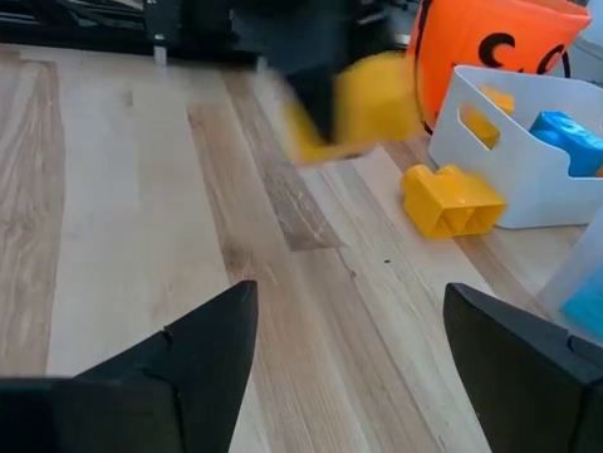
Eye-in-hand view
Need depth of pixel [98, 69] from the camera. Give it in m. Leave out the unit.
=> 0.388
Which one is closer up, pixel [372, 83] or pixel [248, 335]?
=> pixel [248, 335]
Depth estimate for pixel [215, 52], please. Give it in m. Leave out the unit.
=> 0.441
